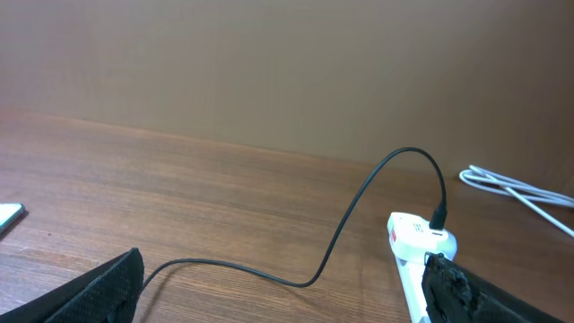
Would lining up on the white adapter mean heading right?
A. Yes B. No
A.

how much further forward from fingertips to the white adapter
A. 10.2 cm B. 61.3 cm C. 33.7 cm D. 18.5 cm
D.

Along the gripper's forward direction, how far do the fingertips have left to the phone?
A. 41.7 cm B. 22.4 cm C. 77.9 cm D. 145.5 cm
B.

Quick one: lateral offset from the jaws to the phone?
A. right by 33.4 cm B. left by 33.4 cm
B.

